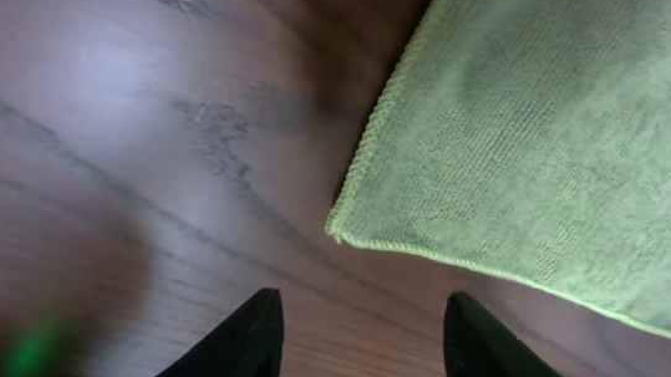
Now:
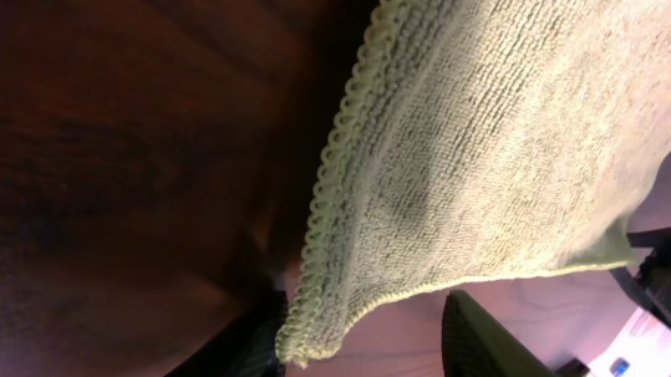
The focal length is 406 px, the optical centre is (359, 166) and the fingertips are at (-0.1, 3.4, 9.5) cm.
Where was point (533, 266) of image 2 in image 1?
[602, 299]
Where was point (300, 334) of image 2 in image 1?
[339, 218]
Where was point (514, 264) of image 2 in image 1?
[573, 284]
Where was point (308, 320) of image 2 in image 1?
[344, 210]
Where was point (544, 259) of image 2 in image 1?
[616, 296]
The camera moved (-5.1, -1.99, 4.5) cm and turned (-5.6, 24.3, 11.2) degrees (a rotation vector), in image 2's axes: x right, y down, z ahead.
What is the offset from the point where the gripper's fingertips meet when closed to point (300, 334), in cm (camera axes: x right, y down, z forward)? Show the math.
Same point in image 1: (339, 218)
Lens distortion: small
With the camera's turn undone = (339, 218) rotated by (5.6, -24.3, -11.2) degrees = (162, 203)
Shift in x = 162 − 300 = -138 px
Pixels from centre = 162 − 359 = -197 px
Depth = (focal length × move right − pixels from centre × move ahead) / shift = (406 × (-5.1) − (-197) × 4.5) / (-138) = (-2070.6 − (-886.5)) / (-138) = -1184.1 / (-138) = 8.6 cm
Right of the camera = (x − centre x) × depth / focal length = (300 − 359) × 8.6 / 406 = -1.2 cm
Down from the camera = (y − centre y) × depth / focal length = (334 − 166) × 8.6 / 406 = 3.6 cm
From the fingertips = (right, down, depth) − fingertips = (-1.2, 3.6, 8.6) − (-0.1, 3.4, 9.5) = (-1.1, 0.2, -0.9) cm
If I closed now, would that point be between the fingertips? yes
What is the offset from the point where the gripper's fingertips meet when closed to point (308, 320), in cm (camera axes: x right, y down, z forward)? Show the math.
Same point in image 1: (344, 210)
Lens distortion: small
With the camera's turn undone = (344, 210) rotated by (5.6, -24.3, -11.2) degrees = (165, 193)
Shift in x = 165 − 308 = -143 px
Pixels from centre = 165 − 359 = -194 px
Depth = (focal length × move right − pixels from centre × move ahead) / shift = (406 × (-5.1) − (-194) × 4.5) / (-143) = (-2070.6 − (-873)) / (-143) = -1197.6 / (-143) = 8.4 cm
Right of the camera = (x − centre x) × depth / focal length = (308 − 359) × 8.4 / 406 = -1.1 cm
Down from the camera = (y − centre y) × depth / focal length = (320 − 166) × 8.4 / 406 = 3.2 cm
From the fingertips = (right, down, depth) − fingertips = (-1.1, 3.2, 8.4) − (-0.1, 3.4, 9.5) = (-1.0, -0.2, -1.1) cm
If I closed now, would that point be between the fingertips? yes
